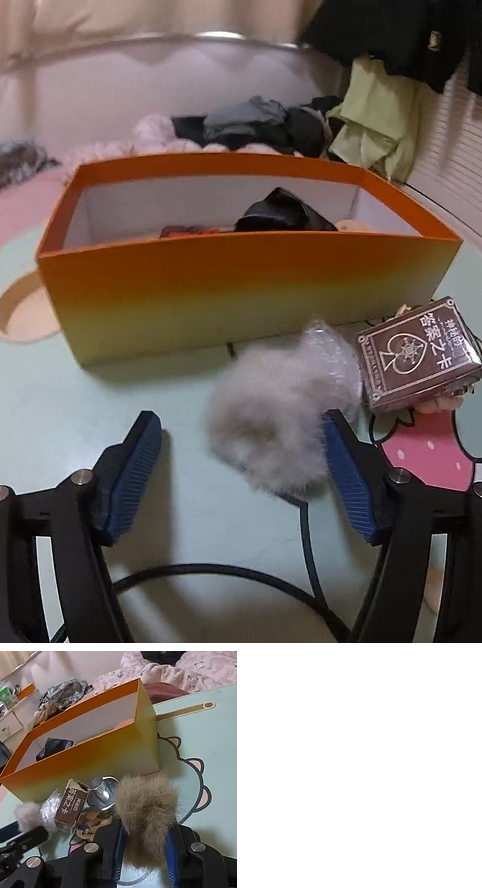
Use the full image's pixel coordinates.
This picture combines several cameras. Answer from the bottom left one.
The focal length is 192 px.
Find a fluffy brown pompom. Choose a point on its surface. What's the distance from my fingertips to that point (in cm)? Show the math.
Where the fingertips would meet: pixel (143, 815), depth ~ 12.9 cm
Fluffy brown pompom: pixel (148, 818), depth ~ 9.3 cm
Forward = object depth - fingertip depth = 9.3 - 12.9 = -3.6 cm
Right of the fingertips ~ 0.2 cm
Down from the fingertips ~ -0.9 cm
Straight-line distance = sqrt(forward**2 + right**2 + down**2) = sqrt((-3.6)**2 + 0.2**2 + (-0.9)**2) = 3.7 cm
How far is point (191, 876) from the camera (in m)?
0.06
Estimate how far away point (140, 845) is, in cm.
9.2
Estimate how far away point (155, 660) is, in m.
0.94
